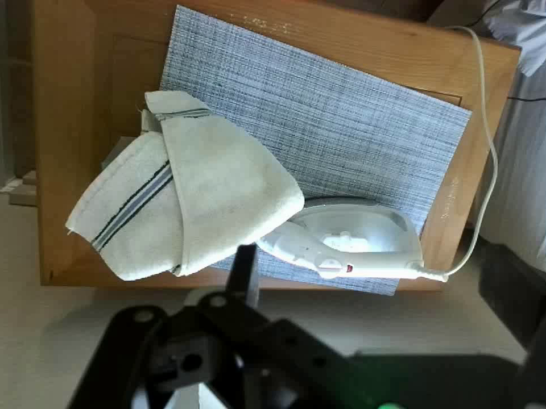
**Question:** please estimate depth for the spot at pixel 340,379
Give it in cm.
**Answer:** 7.7

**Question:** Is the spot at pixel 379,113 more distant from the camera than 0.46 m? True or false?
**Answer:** true

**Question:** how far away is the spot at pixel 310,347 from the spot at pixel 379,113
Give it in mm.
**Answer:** 554

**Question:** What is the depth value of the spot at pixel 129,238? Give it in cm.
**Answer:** 43.1

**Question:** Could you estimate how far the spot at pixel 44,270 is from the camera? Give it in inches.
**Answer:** 23.3

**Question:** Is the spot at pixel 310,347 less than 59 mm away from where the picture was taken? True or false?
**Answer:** false

